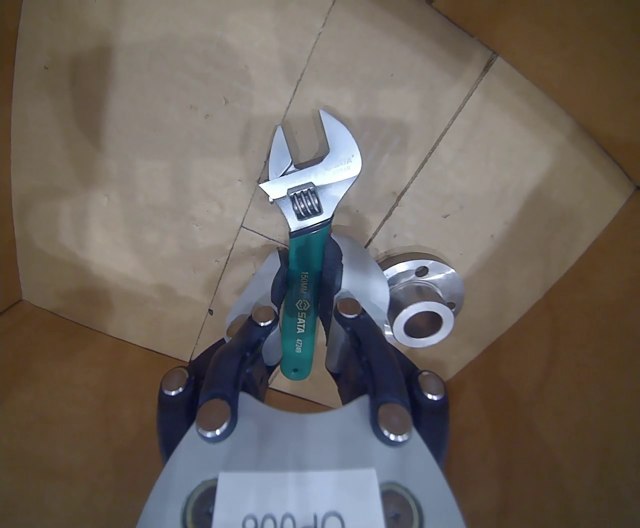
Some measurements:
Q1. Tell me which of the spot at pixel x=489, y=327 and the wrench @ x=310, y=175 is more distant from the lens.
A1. spot at pixel x=489, y=327

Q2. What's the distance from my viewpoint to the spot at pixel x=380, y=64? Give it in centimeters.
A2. 8.9

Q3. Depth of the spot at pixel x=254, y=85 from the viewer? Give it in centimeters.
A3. 9.2

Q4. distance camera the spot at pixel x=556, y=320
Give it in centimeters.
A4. 12.4

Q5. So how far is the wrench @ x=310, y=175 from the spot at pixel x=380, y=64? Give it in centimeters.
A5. 5.1

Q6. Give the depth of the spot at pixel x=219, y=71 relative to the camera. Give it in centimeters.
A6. 8.9

